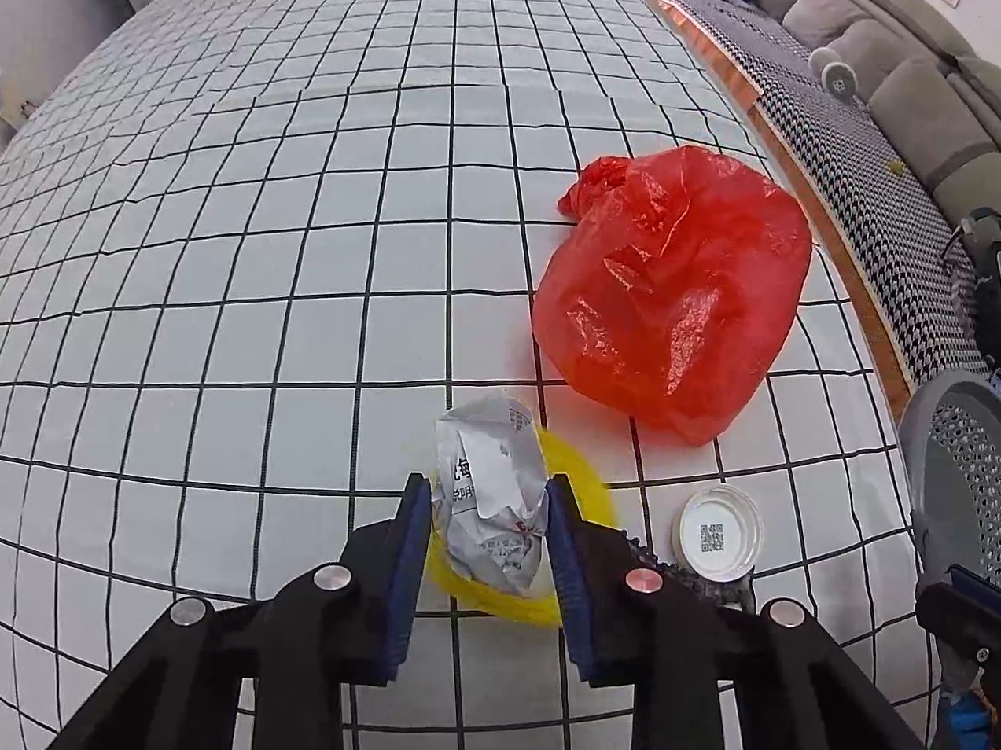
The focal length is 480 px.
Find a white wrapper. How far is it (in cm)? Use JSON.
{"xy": [489, 498], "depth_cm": 11.2}
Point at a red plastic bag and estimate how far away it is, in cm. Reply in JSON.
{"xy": [664, 310], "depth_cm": 14.8}
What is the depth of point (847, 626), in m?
0.153
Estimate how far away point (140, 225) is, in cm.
24.4
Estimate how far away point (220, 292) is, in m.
0.221
